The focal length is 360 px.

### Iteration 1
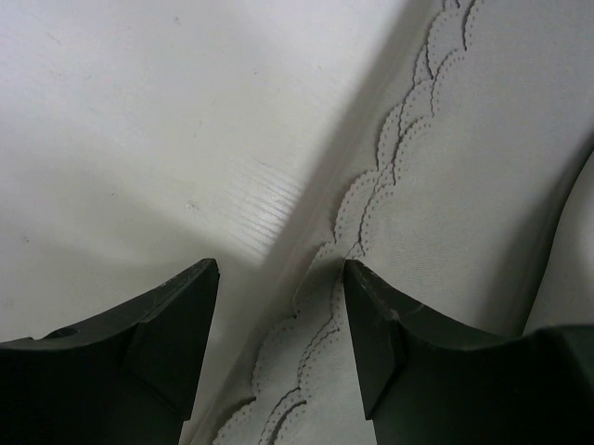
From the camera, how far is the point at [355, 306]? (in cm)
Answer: 12.0 cm
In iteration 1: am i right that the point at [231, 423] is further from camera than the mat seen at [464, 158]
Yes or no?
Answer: No
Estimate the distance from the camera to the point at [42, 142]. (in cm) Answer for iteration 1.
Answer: 13.1 cm

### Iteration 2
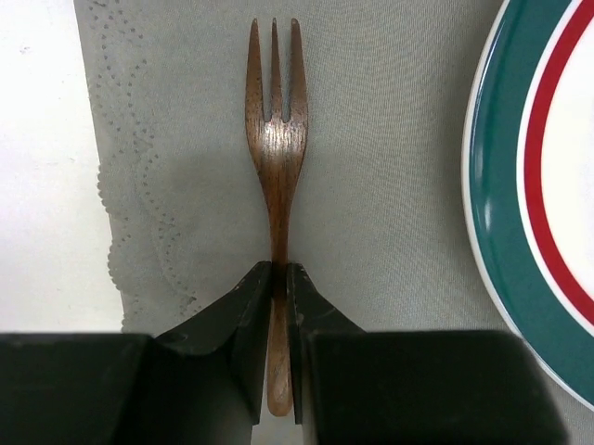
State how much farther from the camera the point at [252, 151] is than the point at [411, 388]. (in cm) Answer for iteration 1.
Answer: 8.6 cm
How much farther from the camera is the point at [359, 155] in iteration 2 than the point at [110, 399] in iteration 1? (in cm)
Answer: 7.4 cm
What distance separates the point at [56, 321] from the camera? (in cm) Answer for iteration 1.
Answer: 13.3 cm
